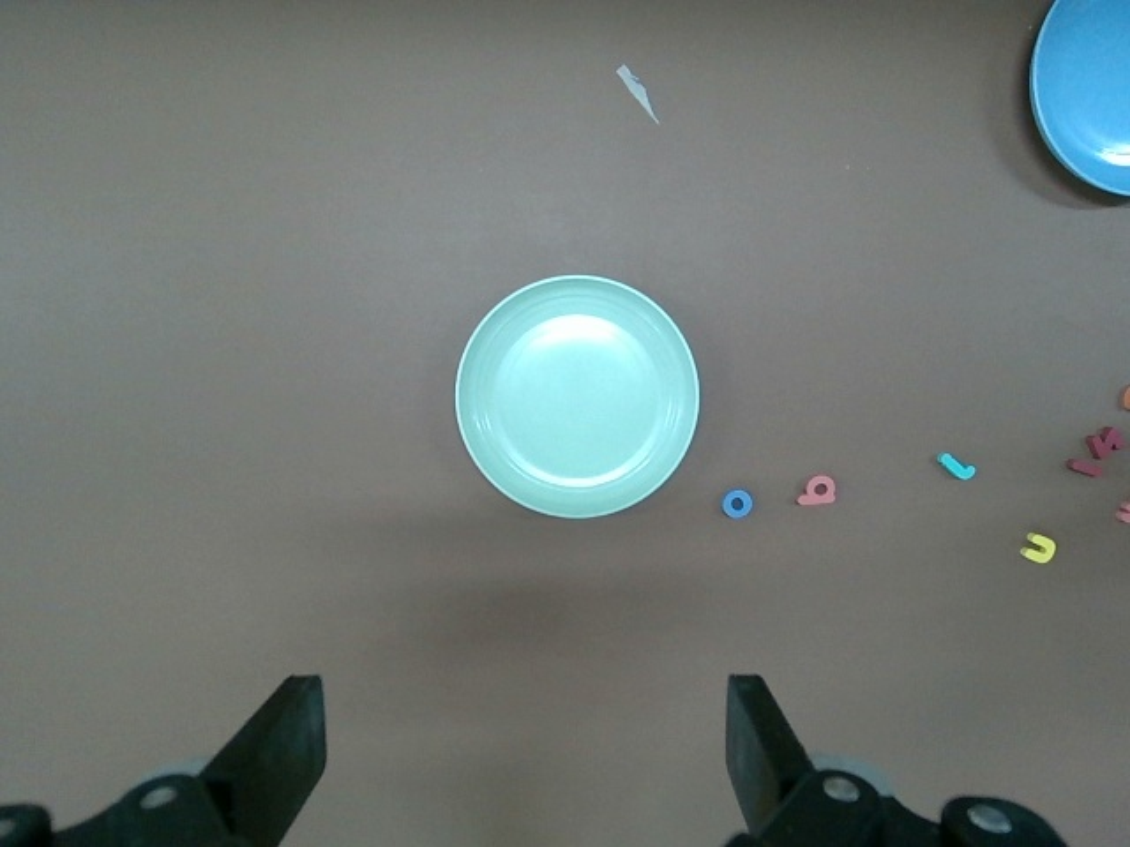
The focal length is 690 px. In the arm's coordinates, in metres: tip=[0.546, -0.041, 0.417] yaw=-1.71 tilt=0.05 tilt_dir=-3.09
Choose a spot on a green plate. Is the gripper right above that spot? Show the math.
Green plate: pixel (578, 397)
Where the gripper would land: (554, 437)
Error right in the image ≈ 0.022 m
Error up in the image ≈ 0.033 m
Image right, in the arm's axes = (cos(yaw), sin(yaw)) = (cos(-1.71), sin(-1.71)) = (-0.139, -0.990)
Image up, in the arm's axes = (-sin(yaw), cos(yaw)) = (0.990, -0.139)
Move = error right · image right + error up · image up = 0.022 · (-0.139, -0.990) + 0.033 · (0.990, -0.139) = (0.030, -0.026) m
New position = tip + move = (0.546, -0.041) + (0.030, -0.026) = (0.576, -0.067) m
Distance to move = √(0.030² + (-0.026)²) = 0.040 m
Lined up (within 0.02 m)? 0.040 ≥ 0.02, so no
